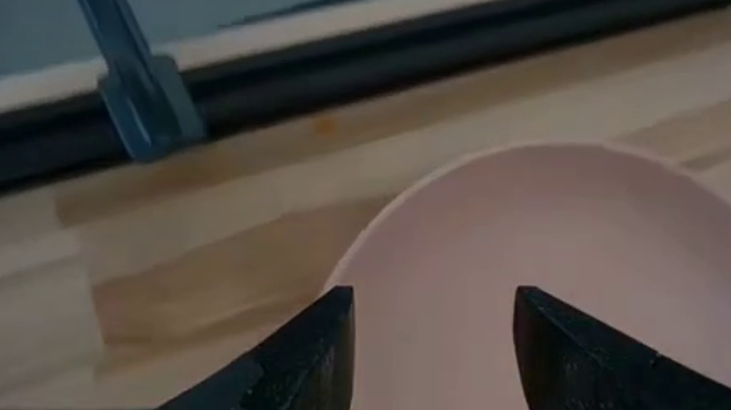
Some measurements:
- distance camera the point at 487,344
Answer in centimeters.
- 19.3 centimeters
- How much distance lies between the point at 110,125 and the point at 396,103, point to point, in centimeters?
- 10.1 centimeters
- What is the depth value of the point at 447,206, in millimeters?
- 201 millimeters
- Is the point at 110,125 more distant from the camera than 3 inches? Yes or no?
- Yes
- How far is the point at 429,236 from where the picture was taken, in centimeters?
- 19.9 centimeters
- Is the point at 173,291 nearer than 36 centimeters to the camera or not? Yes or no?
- Yes
